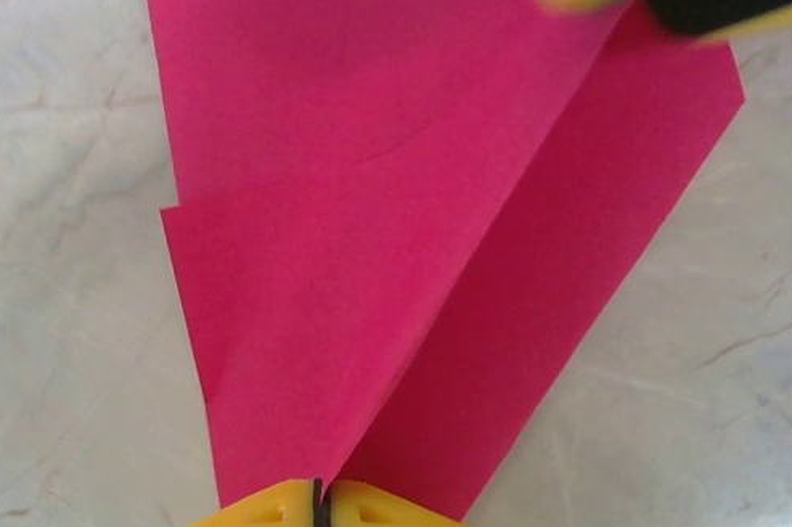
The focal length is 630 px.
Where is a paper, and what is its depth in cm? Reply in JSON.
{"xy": [421, 182], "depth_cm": 10.0}
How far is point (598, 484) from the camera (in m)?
0.096
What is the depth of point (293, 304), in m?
0.102
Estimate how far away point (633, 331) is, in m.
0.097
